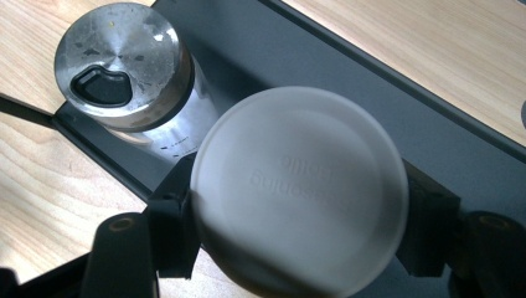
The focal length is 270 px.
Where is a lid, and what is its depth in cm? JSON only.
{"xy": [298, 185], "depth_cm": 7.9}
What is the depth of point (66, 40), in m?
0.143
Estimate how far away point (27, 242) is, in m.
0.240
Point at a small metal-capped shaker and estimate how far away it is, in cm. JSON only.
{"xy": [130, 78], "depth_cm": 13.8}
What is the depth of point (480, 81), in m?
0.260
